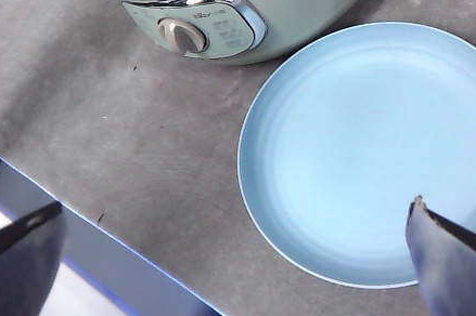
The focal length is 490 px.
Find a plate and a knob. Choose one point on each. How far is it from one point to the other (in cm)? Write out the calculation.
Plate: at (385, 114), depth ≈ 37.4 cm
Knob: at (182, 38), depth ≈ 38.2 cm
Difference in the image plane ≈ 16.7 cm
Depth difference = 38.2 − 37.4 = 0.8 cm
Straight-line distance = √(difference in the image plane² + depth difference²) = √(16.7² + 0.8²) = 16.7 cm
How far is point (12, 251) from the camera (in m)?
0.102
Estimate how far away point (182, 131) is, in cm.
45.7
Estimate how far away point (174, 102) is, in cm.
47.6
